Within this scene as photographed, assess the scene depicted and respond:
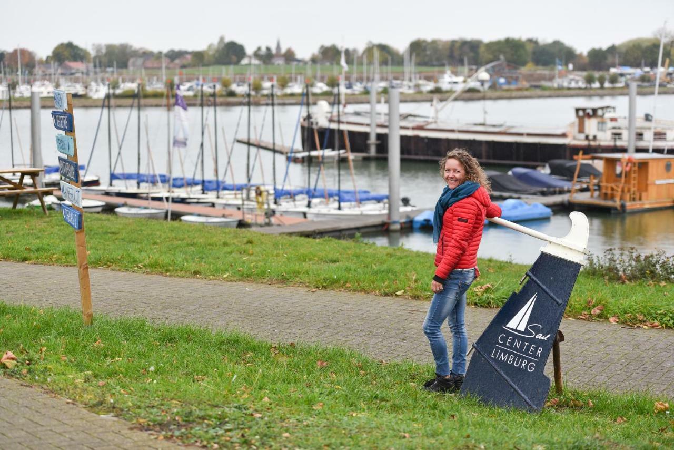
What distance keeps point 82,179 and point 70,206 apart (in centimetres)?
3644

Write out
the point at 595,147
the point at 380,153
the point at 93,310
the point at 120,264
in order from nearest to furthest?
1. the point at 93,310
2. the point at 120,264
3. the point at 595,147
4. the point at 380,153

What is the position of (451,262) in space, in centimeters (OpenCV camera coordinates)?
(82, 27, 629)

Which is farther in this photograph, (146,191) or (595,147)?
(595,147)

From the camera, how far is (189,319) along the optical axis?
350 inches

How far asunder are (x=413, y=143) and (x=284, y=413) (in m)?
67.8

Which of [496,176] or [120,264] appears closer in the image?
[120,264]

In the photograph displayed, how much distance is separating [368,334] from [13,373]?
136 inches

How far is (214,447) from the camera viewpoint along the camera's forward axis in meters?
4.89

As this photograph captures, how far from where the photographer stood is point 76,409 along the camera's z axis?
5.52 meters

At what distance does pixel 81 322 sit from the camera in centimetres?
798

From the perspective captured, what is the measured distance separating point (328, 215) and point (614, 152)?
32397 millimetres

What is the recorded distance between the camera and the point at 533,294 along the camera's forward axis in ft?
20.6

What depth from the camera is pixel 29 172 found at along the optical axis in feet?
55.6

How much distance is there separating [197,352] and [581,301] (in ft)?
15.6

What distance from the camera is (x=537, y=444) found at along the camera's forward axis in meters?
5.13

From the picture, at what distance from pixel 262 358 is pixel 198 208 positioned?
1029 inches

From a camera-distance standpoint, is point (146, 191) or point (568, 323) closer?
point (568, 323)

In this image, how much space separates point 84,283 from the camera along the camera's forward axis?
7828mm

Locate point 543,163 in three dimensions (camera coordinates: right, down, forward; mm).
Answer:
(15220, -4529, 64188)

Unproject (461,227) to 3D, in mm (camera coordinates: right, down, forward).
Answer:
(897, 21, 6289)

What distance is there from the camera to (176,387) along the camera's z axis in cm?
605

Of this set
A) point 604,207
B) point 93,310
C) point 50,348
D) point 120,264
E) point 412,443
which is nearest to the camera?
point 412,443
